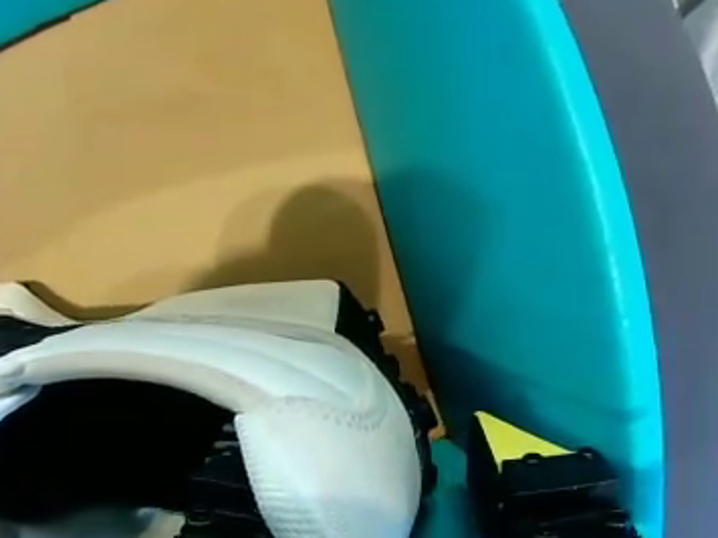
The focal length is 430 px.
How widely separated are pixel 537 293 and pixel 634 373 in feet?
0.102

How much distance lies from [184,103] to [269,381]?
15.7 cm

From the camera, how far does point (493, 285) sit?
11.2 cm

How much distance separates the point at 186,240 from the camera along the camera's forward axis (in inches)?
7.06

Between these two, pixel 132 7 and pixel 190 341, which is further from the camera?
pixel 132 7

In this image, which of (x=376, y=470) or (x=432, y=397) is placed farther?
(x=432, y=397)

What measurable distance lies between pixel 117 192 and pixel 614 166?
194 mm

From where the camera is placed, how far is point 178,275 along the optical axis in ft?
0.585

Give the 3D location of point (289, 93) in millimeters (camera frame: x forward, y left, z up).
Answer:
(188, 35, 83)

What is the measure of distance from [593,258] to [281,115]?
159 millimetres

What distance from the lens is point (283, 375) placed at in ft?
0.262

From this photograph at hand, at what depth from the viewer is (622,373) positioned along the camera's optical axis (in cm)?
6.8

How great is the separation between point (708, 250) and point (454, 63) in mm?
275

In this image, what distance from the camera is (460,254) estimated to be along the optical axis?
5.00 inches

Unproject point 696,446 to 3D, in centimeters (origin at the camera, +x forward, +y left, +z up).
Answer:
(23.3, -25.9, -14.4)

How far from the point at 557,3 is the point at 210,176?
0.158 metres

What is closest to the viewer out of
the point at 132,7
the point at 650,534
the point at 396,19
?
the point at 650,534

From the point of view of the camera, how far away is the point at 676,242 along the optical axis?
229 mm

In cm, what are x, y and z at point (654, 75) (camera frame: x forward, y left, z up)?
(23.2, -21.2, 14.4)

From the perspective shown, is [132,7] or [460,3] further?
[132,7]

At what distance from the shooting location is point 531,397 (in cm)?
10.5

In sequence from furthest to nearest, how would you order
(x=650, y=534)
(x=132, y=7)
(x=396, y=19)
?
(x=132, y=7) > (x=396, y=19) > (x=650, y=534)

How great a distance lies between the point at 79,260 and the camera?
0.170m
